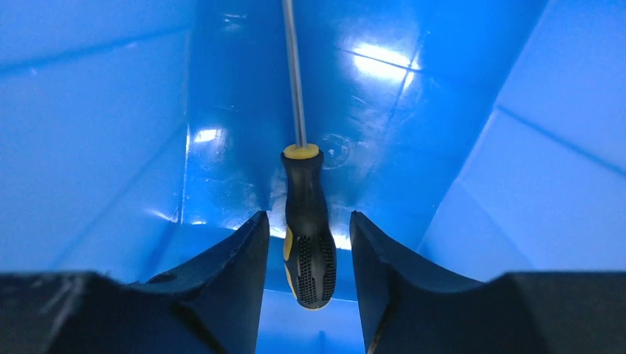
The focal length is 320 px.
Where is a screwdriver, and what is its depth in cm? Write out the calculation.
Position in the image: (309, 250)
Opposite edges: (281, 155), (322, 154)
Apparent span = sqrt((322 - 281)**2 + (155 - 154)**2) = 41 px
True span ~ 1.8 cm
Distance = focal length * true span / apparent span = 320 * 1.8 / 41 = 14.0 cm
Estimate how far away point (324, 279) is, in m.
0.151
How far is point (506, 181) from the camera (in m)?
0.135
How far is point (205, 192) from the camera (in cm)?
16.2
